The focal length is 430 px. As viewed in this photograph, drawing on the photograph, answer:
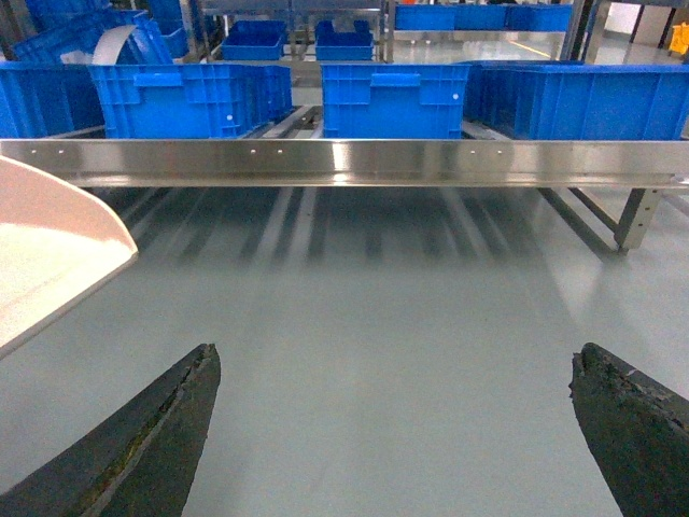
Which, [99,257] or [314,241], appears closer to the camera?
[99,257]

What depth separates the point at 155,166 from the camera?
921mm

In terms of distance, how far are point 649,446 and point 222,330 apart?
94.2cm

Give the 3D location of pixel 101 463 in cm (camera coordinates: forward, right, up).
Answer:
(6.4, -3.8, -3.0)

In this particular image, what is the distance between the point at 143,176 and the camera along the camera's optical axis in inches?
36.64

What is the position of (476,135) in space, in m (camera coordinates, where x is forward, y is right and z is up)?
(1.035, 0.295, 0.313)

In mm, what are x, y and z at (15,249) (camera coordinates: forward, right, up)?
(276, -219, 10)

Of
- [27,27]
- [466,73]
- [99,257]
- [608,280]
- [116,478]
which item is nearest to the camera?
[116,478]

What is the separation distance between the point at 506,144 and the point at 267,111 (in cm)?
75.1

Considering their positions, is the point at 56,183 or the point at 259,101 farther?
the point at 259,101

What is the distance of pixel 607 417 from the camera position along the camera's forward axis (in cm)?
8.4

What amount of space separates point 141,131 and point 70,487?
1.07 meters

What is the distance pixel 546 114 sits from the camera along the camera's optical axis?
918 millimetres

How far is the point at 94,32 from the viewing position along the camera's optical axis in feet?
4.27

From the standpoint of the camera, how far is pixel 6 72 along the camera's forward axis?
0.87m

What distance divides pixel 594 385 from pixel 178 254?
4.127 feet

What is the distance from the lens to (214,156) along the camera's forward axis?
915 mm

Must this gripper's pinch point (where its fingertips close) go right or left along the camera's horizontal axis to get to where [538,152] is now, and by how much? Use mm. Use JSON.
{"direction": "right", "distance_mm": 389}

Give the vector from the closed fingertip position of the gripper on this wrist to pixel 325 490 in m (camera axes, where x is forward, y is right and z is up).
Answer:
(0.551, -0.051, -0.320)

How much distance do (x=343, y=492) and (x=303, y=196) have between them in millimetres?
1094

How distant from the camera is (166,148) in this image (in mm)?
905

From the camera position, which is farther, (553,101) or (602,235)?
(602,235)

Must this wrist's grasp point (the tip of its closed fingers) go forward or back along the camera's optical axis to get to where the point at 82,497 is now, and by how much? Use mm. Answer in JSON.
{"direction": "back", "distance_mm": 43}

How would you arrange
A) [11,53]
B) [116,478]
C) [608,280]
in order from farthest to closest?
[11,53] → [608,280] → [116,478]

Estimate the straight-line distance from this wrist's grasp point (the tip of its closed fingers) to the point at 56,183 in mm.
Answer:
283

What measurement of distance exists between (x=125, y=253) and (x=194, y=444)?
0.771ft

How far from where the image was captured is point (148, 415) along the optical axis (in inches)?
2.91
